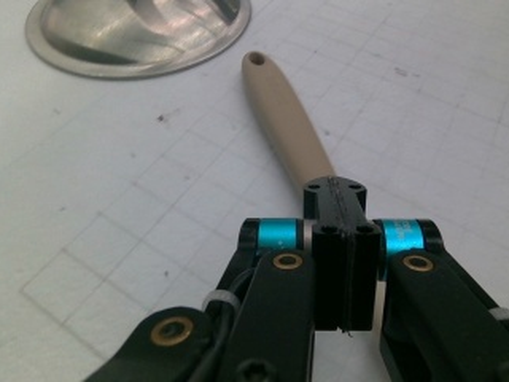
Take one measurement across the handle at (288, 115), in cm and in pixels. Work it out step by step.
Physical span ~ 2.3 cm
Opposite edges: (264, 129), (303, 107)
Span in the image = sqrt((303 - 264)**2 + (129 - 107)**2) = 45 px
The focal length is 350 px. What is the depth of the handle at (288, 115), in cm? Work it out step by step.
Depth = focal length * physical span / span in the image = 350 * 2.3 / 45 = 17.9 cm
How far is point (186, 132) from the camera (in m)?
0.181
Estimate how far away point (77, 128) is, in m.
0.179
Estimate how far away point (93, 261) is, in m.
0.139
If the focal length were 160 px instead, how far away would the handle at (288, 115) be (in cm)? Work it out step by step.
Depth = focal length * physical span / span in the image = 160 * 2.3 / 45 = 8.2 cm
